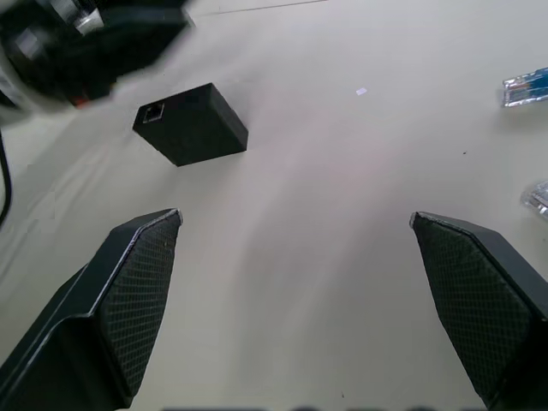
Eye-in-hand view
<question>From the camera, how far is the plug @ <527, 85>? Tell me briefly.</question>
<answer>Around 5.5 inches.</answer>
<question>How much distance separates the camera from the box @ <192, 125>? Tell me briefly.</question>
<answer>About 7.8 inches.</answer>
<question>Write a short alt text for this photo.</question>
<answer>Open gripper above a pale surface with a black box</answer>
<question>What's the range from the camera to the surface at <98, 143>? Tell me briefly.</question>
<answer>Maybe 12.1 inches.</answer>
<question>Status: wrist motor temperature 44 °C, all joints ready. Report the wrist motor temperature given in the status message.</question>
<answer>44 °C</answer>
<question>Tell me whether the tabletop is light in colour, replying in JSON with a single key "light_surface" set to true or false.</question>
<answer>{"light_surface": true}</answer>
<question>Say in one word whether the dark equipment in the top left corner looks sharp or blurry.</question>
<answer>Blurry</answer>
